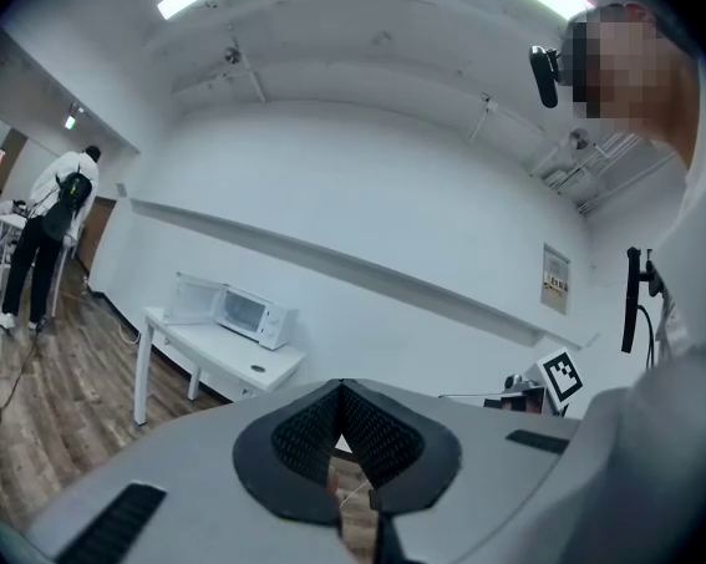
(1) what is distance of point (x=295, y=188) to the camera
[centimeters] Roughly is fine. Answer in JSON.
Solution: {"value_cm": 140}
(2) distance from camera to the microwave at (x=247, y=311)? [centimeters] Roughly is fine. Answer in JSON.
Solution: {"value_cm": 128}
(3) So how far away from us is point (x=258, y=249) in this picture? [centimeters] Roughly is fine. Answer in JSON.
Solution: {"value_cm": 147}
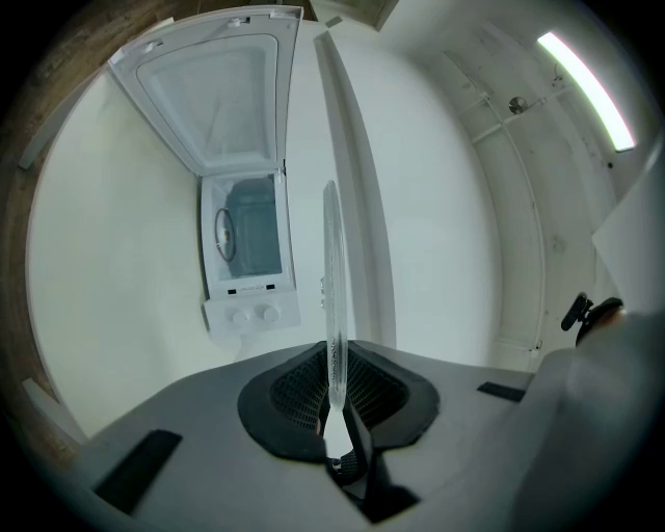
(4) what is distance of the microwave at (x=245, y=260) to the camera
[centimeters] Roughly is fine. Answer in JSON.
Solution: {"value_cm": 61}
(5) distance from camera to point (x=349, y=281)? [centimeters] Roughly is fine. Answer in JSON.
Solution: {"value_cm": 85}
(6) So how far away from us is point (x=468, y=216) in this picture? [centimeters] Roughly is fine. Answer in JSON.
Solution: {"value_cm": 103}
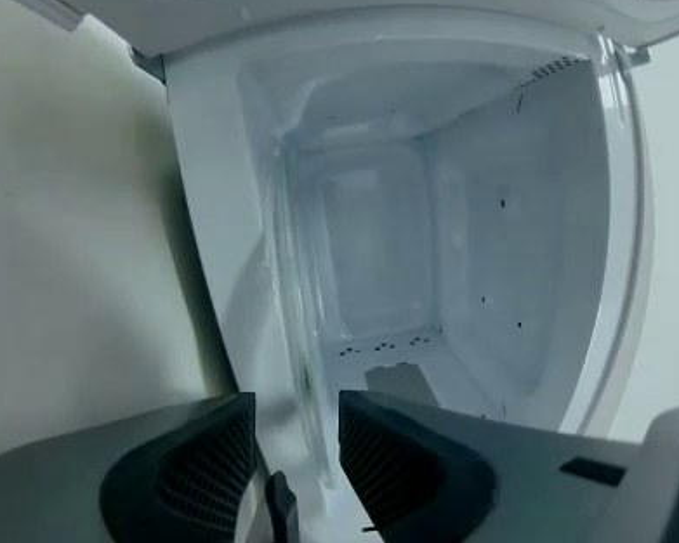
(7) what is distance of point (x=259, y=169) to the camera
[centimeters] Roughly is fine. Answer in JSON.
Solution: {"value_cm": 11}
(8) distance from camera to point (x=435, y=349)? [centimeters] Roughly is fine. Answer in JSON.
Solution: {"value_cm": 37}
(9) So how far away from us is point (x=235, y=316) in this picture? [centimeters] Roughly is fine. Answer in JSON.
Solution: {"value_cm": 11}
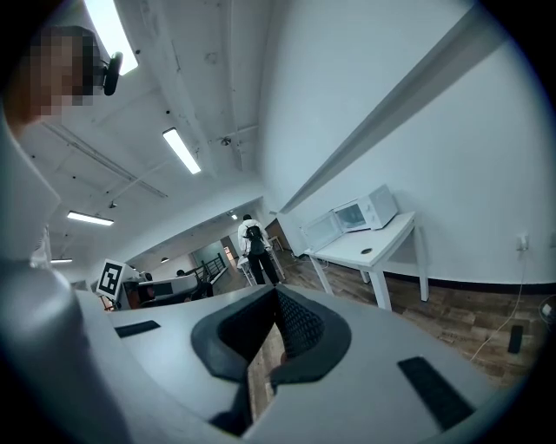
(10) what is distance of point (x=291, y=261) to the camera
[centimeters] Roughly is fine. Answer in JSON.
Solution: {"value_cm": 370}
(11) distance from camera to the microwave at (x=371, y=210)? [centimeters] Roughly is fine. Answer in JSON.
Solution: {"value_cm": 78}
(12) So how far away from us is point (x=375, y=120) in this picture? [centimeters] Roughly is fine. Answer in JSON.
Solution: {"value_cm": 71}
